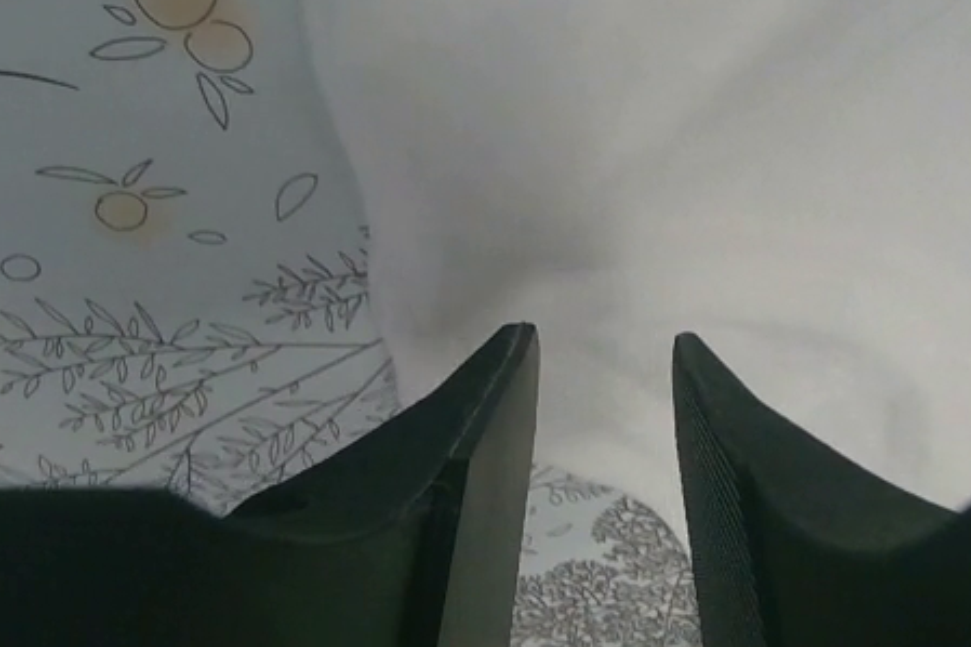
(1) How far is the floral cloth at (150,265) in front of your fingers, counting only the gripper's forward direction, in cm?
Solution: I'd say 1.3 cm.
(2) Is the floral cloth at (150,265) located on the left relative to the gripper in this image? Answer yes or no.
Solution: Yes
